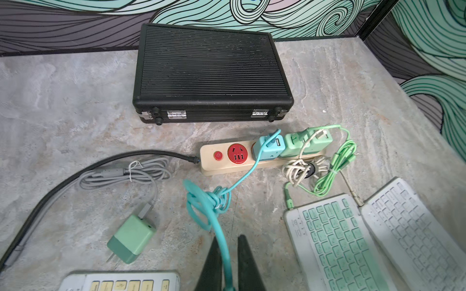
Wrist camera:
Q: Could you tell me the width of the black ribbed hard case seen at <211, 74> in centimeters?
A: I'd estimate 20.4 cm.
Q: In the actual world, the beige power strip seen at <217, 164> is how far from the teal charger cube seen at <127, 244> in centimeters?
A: Looks like 16.3 cm.
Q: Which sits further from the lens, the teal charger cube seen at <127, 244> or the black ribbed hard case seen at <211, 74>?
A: It would be the black ribbed hard case.
